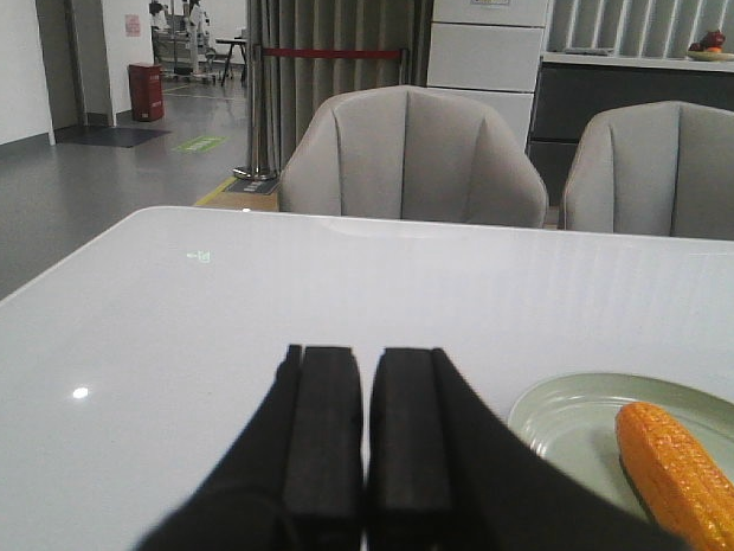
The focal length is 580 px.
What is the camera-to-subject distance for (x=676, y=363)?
0.527 metres

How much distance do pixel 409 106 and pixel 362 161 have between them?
14.9cm

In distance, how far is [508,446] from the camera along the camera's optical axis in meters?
0.080

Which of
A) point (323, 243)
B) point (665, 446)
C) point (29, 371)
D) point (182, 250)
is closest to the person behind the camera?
point (665, 446)

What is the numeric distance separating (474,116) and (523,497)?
3.624ft

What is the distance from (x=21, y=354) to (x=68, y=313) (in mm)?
72

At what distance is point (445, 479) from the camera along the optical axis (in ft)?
0.265

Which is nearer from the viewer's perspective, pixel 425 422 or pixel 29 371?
pixel 425 422

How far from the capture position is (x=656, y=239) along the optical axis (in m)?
0.843

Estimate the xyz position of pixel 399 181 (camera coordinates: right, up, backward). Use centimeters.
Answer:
(6.5, 18.6, -114.6)

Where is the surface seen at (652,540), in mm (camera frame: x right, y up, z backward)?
(30, -27, -62)

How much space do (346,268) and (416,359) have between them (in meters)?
0.589

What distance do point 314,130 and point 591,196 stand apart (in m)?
0.526

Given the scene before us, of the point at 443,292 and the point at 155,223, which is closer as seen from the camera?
the point at 443,292

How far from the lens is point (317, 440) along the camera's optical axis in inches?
3.34

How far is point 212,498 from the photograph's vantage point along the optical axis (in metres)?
0.071

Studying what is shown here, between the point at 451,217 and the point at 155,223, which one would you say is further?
the point at 451,217

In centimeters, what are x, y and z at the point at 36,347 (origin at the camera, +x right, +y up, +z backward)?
(-28.1, -6.1, -50.0)

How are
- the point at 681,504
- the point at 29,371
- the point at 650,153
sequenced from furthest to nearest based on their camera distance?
1. the point at 650,153
2. the point at 29,371
3. the point at 681,504

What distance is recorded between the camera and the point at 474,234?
83.5 centimetres

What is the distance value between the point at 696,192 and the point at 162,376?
41.44 inches

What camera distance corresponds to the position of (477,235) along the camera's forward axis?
83.0cm

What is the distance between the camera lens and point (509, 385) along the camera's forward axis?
0.479 m
